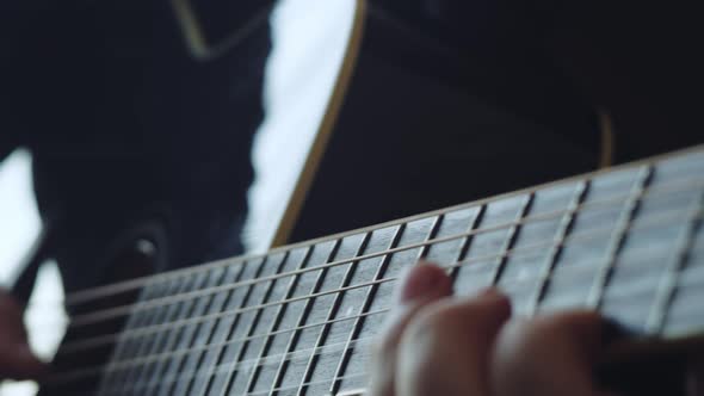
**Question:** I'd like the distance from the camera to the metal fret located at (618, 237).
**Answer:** About 0.326 m

